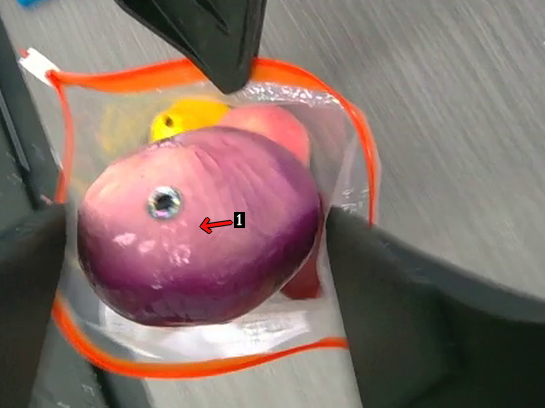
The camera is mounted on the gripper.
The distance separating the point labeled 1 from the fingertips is 2.5 cm.
